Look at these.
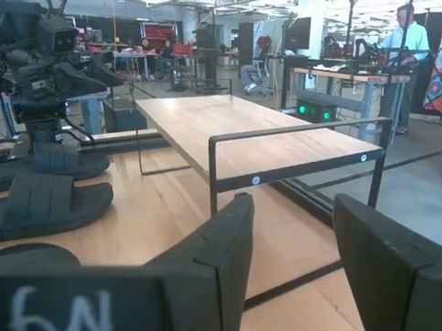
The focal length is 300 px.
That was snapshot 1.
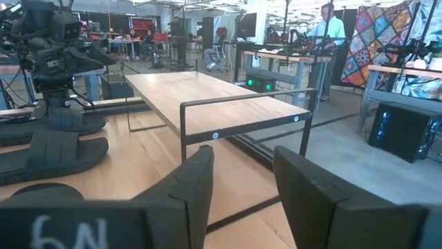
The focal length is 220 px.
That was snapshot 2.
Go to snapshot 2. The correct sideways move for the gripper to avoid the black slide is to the right.
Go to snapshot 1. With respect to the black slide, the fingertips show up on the right side of the frame.
